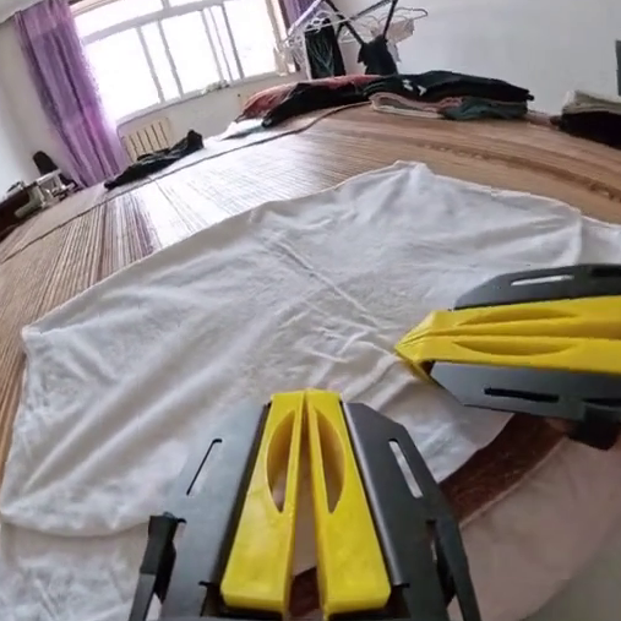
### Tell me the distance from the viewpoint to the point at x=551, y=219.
35.7 cm

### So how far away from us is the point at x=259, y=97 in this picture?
170.7 cm

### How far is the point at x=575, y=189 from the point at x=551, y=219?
17.2 cm

